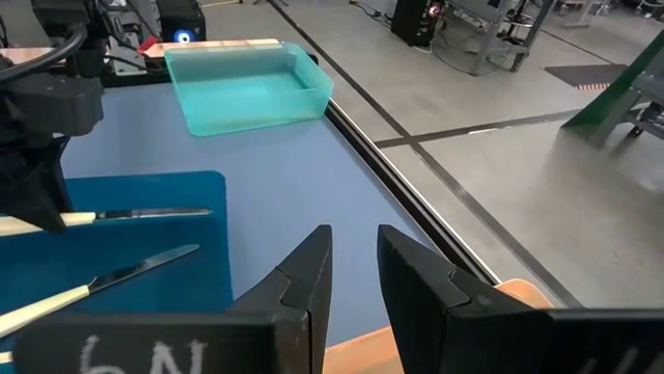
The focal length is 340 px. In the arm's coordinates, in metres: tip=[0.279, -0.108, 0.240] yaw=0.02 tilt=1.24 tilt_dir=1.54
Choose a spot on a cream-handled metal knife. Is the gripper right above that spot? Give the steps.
Cream-handled metal knife: at (19, 317)
Going straight down, the gripper lands: below the image
Error right in the image ≈ -0.256 m
Error up in the image ≈ 0.080 m
Image right, in the arm's axes = (cos(yaw), sin(yaw)) = (cos(0.02), sin(0.02)) = (1.000, 0.020)
Image up, in the arm's axes = (-sin(yaw), cos(yaw)) = (-0.020, 1.000)
Move = error right × image right + error up × image up = -0.256 × (1.000, 0.020) + 0.080 × (-0.020, 1.000) = (-0.258, 0.075) m
Goal = tip + move = (0.279, -0.108) + (-0.258, 0.075) = (0.021, -0.033) m
Distance to move = √((-0.258)² + 0.075²) = 0.269 m
Lined up (within 0.02 m)? 0.269 ≥ 0.02, so no
